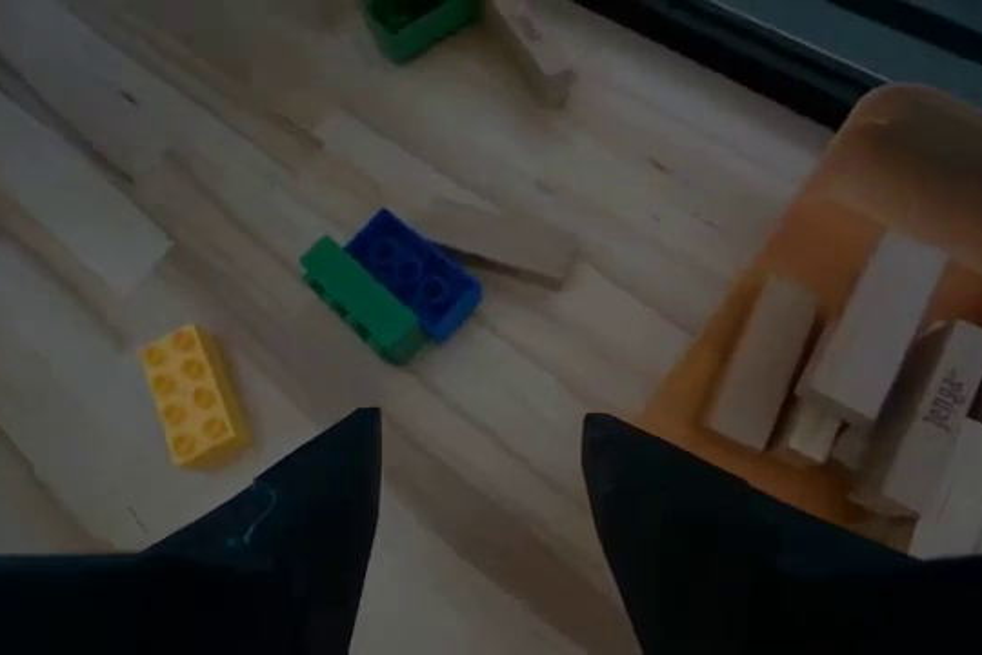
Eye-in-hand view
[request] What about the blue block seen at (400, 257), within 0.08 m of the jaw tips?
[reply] no
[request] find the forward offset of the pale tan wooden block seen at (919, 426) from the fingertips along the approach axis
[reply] around 0.089 m
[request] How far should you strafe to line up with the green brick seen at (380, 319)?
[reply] left by 0.034 m
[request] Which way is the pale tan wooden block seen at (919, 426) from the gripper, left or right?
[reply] right
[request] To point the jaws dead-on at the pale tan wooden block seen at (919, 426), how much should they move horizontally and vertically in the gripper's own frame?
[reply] right by 0.164 m and down by 0.050 m
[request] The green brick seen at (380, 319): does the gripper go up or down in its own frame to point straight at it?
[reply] down
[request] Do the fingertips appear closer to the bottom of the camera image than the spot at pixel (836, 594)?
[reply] no
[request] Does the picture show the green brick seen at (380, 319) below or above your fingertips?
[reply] above
